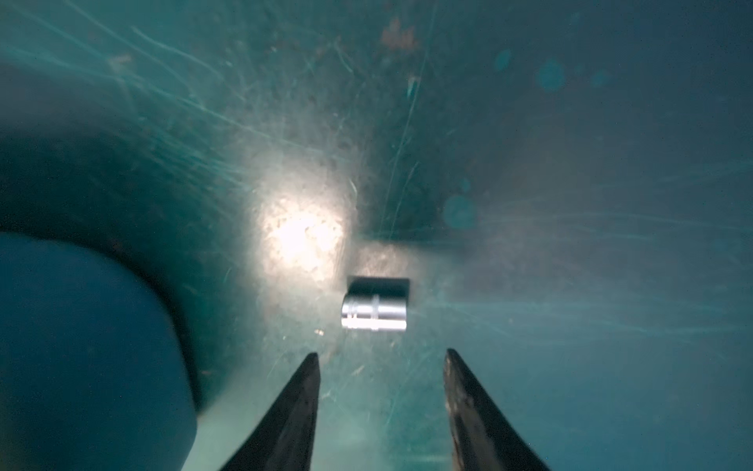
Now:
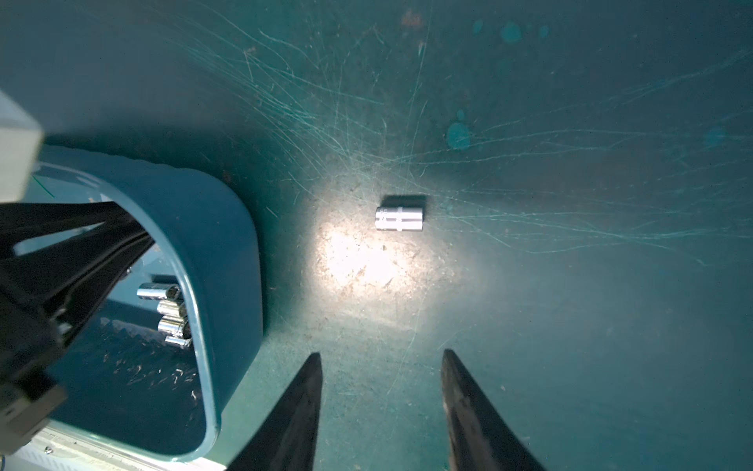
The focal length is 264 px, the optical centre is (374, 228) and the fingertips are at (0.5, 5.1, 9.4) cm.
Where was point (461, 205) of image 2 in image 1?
[455, 292]
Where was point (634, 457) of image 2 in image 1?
out of view
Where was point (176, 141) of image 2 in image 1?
[23, 195]
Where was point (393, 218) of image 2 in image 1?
[367, 313]
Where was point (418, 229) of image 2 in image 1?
[399, 327]
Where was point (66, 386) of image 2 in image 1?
out of view
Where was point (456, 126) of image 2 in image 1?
[457, 199]
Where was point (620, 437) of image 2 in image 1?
out of view
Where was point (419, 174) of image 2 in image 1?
[402, 254]
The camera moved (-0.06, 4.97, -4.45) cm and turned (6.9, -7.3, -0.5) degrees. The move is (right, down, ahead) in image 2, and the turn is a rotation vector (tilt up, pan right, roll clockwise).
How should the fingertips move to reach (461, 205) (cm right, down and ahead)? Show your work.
Same point in image 1: (455, 292)
Lens distortion: small
Without the rotation = (455, 292) rotated by (-6.9, 7.3, 0.5) degrees = (497, 332)
Disparity in y = 332 - 205 = 127 px
Pixels from centre = 332 - 228 = 104 px
Depth = (focal length * move down - pixels from centre * move ahead) / disparity = (264 * 4.97 - 104 * (-4.45)) / 127 = (1312.08 - (-462.8)) / 127 = 1774.88 / 127 = 14.0 cm
Right of the camera = (x - centre x) * depth / focal length = (461 - 374) * 14.0 / 264 = 4.6 cm
Down from the camera = (y - centre y) * depth / focal length = (205 - 228) * 14.0 / 264 = -1.2 cm
Offset = (right, down, depth) - fingertips = (4.6, -1.2, 14.0) - (0.5, 5.1, 9.4) = (4.1, -6.3, 4.6) cm
Between the fingers? no
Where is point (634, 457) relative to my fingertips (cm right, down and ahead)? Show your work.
Same point in image 1: out of view, so can't triangulate
Depth: about 17.4 cm
Right of the camera: about 17.2 cm
Down from the camera: about 14.1 cm
Offset = (right, down, depth) - fingertips = (17.2, 14.1, 17.4) - (0.5, 5.1, 9.4) = (16.7, 9.0, 8.0) cm
Between the fingers? no
